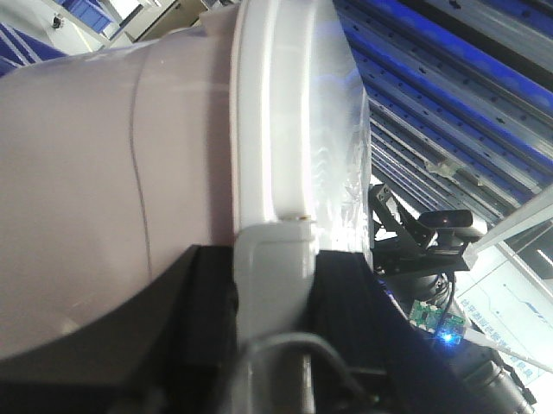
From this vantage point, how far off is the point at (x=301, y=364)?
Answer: 98 millimeters
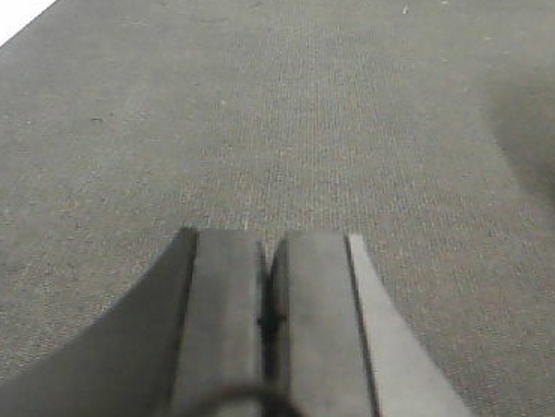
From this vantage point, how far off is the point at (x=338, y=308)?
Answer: 96 millimeters
